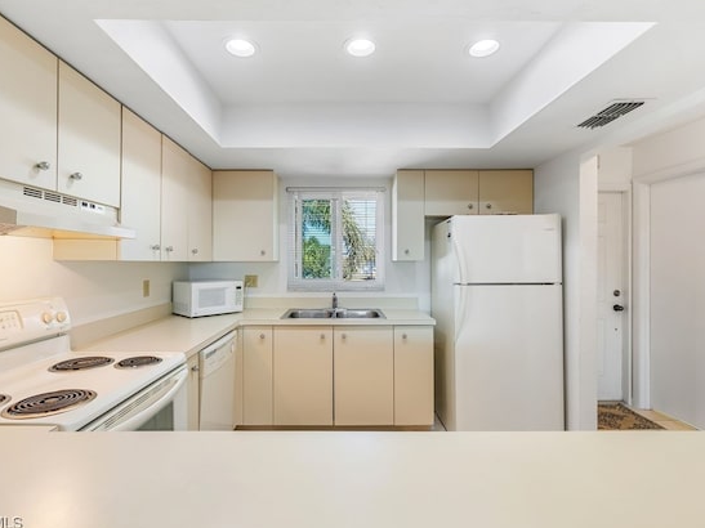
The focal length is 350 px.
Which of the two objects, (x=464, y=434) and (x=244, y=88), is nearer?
(x=464, y=434)

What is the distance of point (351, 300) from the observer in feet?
10.4

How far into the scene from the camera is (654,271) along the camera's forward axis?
295 cm

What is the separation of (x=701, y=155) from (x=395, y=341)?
2.49m

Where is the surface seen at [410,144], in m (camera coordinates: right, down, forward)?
(0.37, -0.77, 2.28)

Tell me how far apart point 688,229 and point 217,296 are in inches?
142

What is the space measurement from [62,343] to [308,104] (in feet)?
6.10

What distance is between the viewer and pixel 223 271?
124 inches

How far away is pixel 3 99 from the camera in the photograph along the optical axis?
41.0 inches

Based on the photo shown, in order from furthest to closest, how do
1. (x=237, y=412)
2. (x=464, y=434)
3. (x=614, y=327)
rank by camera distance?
(x=614, y=327)
(x=237, y=412)
(x=464, y=434)

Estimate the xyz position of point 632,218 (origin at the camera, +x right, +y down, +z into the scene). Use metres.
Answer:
(2.36, -0.39, 3.02)

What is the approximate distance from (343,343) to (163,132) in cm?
177

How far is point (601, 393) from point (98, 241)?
3.93 m

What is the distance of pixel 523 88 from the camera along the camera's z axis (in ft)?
6.11

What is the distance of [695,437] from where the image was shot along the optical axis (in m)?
0.77

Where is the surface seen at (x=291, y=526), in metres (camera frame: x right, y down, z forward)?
(-0.09, 0.38, 0.50)

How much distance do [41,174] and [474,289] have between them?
229cm

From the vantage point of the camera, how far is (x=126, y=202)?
66.1 inches

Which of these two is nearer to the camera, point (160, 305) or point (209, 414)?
point (209, 414)

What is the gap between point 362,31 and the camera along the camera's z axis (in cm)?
154

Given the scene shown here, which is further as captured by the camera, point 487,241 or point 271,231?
point 271,231

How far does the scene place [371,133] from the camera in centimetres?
226

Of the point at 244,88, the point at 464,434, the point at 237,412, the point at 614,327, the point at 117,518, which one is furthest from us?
the point at 614,327
